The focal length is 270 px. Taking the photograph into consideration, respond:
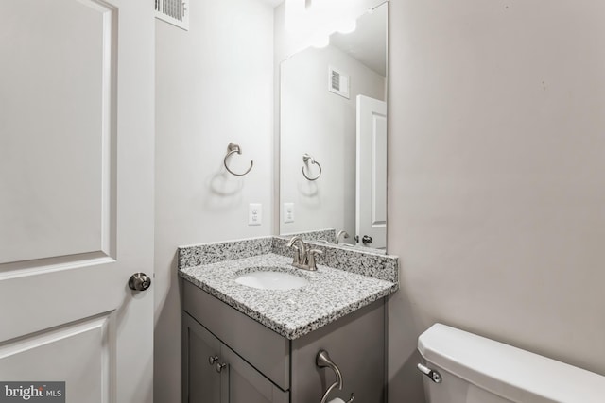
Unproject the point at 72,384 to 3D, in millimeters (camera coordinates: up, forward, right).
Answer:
(-565, 825, -709)

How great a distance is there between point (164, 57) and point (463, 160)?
129 centimetres

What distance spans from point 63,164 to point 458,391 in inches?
50.4

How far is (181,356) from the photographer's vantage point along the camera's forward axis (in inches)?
49.1

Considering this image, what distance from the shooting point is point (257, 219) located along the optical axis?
152 centimetres

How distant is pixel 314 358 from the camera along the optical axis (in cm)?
78

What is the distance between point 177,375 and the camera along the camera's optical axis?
1.23m

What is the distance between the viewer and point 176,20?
1.22 m

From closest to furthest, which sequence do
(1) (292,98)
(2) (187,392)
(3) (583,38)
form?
(3) (583,38)
(2) (187,392)
(1) (292,98)

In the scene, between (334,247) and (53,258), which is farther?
(334,247)

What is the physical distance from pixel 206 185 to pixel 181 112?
351mm

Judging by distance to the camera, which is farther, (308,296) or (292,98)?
(292,98)

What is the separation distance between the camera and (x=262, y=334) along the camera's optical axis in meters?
0.79

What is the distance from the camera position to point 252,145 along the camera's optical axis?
1.49 metres

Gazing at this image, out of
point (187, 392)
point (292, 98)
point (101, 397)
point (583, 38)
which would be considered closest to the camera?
point (583, 38)

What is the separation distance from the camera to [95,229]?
0.85 meters

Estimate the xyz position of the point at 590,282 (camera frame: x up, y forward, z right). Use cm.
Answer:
(-21, 69, 74)

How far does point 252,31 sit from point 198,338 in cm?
158

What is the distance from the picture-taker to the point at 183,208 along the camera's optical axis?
1.25m

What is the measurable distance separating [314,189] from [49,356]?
3.81 ft

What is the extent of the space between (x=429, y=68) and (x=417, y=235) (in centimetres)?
61

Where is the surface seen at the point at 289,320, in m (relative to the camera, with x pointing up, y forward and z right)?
(-0.32, 0.73, -0.03)
